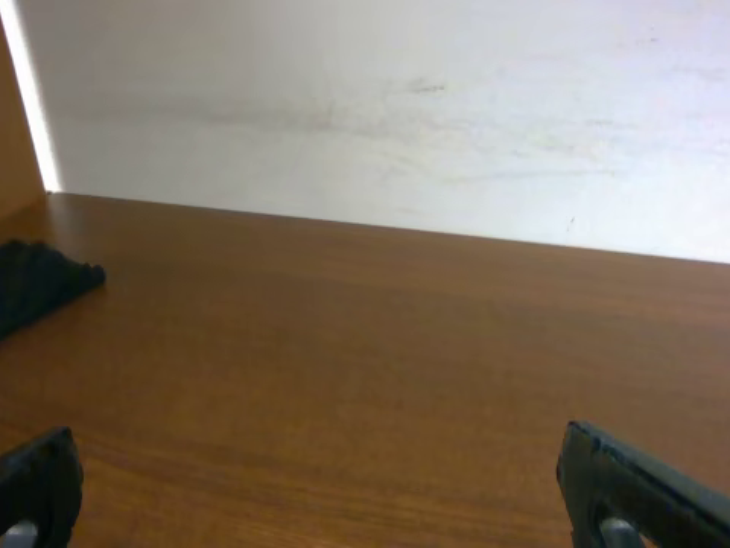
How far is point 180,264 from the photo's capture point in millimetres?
523

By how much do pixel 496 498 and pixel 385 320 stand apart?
0.19m

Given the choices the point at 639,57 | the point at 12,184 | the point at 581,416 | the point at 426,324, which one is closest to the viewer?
the point at 581,416

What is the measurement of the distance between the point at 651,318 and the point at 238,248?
1.398 ft

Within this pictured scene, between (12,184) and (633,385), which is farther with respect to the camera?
(12,184)

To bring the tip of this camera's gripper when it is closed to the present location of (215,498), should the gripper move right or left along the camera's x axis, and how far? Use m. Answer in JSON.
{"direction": "left", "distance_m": 0.078}

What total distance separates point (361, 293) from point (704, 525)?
1.405 ft

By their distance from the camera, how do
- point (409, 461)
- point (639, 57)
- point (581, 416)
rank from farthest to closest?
point (639, 57)
point (581, 416)
point (409, 461)

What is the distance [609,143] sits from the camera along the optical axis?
558 mm

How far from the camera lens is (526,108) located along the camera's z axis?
554 millimetres

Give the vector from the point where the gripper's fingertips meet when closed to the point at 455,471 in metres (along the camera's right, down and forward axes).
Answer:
(0.064, 0.088, 0.215)

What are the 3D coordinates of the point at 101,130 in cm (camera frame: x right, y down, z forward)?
(-35.7, -19.5, 63.8)

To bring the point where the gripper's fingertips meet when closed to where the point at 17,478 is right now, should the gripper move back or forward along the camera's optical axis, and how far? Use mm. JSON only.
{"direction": "back", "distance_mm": 23}

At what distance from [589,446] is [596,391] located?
328mm

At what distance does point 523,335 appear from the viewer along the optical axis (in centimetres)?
44.2

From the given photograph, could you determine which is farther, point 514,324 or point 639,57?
point 639,57

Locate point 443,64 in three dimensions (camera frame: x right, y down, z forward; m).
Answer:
(0.084, -0.228, 0.545)

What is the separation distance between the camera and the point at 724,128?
21.06 inches

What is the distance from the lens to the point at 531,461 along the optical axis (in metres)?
0.32

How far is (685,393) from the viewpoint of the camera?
15.28 inches

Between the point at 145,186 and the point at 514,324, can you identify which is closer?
the point at 514,324

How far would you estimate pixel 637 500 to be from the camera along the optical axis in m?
0.08

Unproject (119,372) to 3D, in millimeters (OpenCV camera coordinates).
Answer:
(-190, 76, 365)

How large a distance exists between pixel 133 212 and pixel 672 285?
648 millimetres

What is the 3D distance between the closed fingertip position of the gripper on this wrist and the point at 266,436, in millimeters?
246

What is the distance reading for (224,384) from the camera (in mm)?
363

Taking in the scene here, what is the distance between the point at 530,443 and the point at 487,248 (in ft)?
0.98
